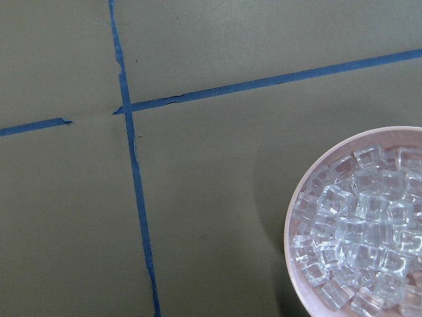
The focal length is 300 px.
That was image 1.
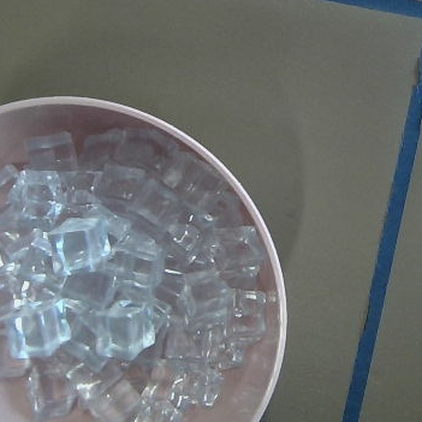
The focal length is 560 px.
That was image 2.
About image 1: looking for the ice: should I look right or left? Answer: right
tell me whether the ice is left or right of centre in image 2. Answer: left
